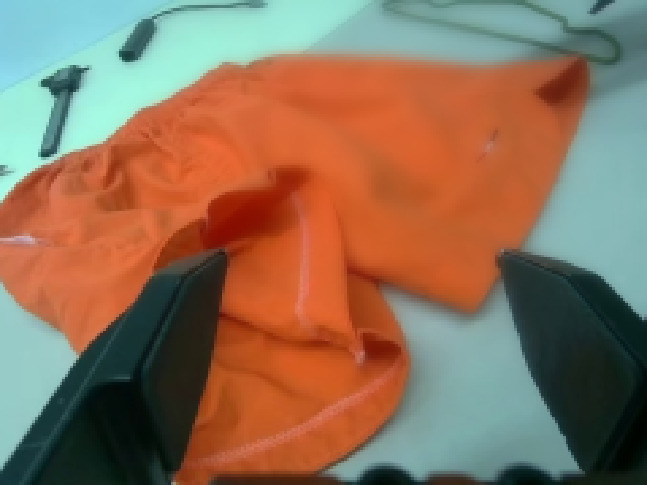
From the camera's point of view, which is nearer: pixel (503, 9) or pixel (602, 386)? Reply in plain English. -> It's pixel (602, 386).
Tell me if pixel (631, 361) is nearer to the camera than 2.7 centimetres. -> Nope.
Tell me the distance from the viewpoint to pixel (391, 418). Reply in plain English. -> The depth is 19.0 centimetres.
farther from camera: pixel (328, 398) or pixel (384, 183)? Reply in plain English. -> Pixel (384, 183) sits farther back.
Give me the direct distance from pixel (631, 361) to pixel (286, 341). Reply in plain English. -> Somewhere around 17.4 centimetres.
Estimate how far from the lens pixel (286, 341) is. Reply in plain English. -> It's about 21.9 centimetres away.
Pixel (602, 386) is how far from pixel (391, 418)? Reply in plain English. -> It's about 13.7 centimetres.
